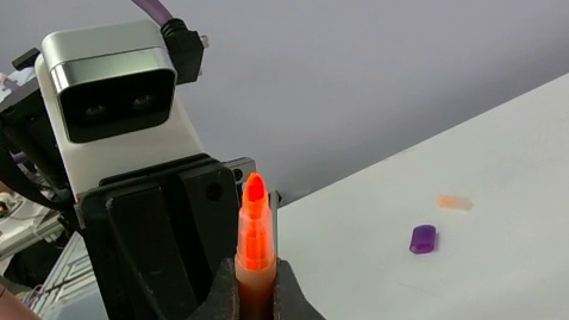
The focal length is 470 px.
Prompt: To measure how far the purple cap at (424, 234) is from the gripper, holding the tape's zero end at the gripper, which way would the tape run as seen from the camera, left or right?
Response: right

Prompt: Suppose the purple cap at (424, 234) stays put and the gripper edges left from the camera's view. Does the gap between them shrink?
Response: no

